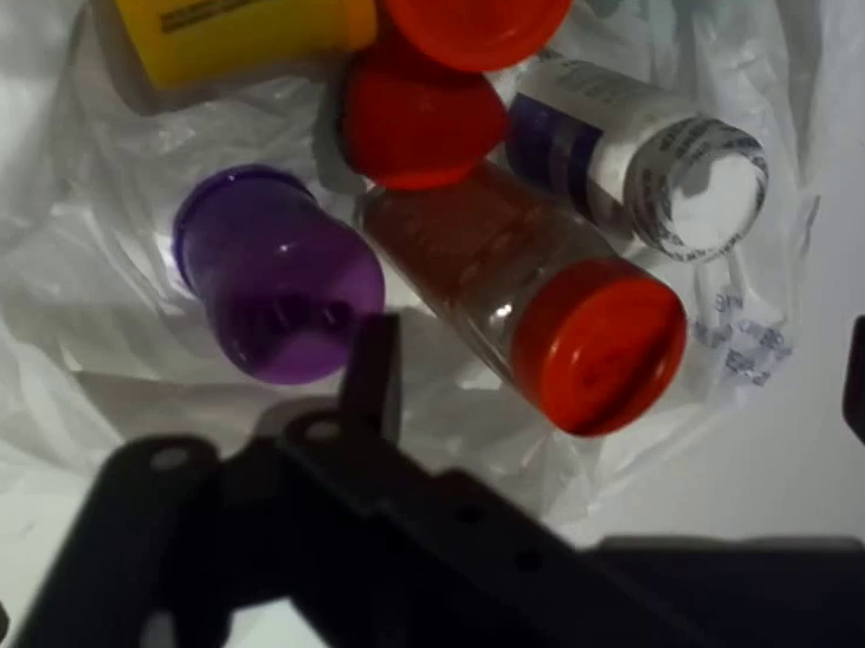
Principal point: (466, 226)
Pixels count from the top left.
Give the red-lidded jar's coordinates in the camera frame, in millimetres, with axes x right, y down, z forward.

(32, 28, 201)

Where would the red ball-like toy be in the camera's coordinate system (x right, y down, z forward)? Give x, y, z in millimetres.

(-12, -26, 231)

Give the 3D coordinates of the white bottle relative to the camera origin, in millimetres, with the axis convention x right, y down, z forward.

(35, -26, 250)

